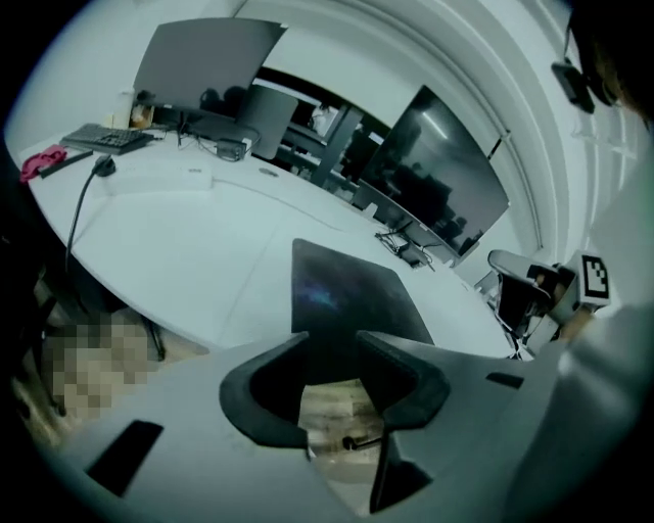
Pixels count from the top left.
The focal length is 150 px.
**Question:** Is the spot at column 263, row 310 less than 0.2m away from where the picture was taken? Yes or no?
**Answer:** Yes

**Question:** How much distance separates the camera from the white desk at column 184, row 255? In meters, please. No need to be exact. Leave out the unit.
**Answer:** 0.13

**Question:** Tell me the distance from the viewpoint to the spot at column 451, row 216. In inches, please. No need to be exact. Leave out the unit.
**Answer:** 19

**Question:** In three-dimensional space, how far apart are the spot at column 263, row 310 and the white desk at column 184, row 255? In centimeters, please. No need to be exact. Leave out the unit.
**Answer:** 11

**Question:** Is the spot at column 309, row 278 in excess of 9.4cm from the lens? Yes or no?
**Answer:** Yes

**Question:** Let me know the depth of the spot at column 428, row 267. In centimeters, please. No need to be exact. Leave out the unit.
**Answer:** 57

